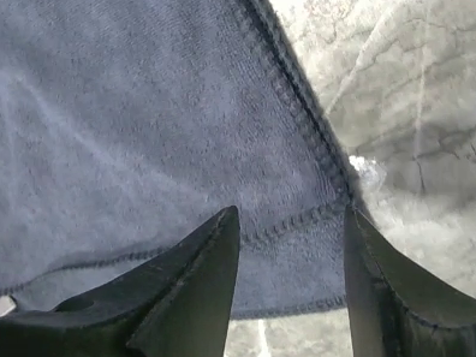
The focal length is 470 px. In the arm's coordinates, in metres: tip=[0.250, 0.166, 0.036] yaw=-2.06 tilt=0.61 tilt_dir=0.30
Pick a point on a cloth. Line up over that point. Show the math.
Cloth: at (111, 90)
Where the gripper would land: (326, 184)
Error right in the picture ~ -0.094 m
Error up in the picture ~ 0.024 m
Picture right, in the arm's axes = (cos(yaw), sin(yaw)) = (cos(-2.06), sin(-2.06)) = (-0.470, -0.883)
Picture up, in the arm's axes = (-sin(yaw), cos(yaw)) = (0.883, -0.470)
Move = error right * picture right + error up * picture up = -0.094 * (-0.470, -0.883) + 0.024 * (0.883, -0.470) = (0.065, 0.072) m
Target = tip + move = (0.250, 0.166) + (0.065, 0.072) = (0.315, 0.238) m
Distance to move = sqrt(0.065**2 + 0.072**2) = 0.097 m
Lined up before the move (within 0.02 m)? 0.097 >= 0.02, so no
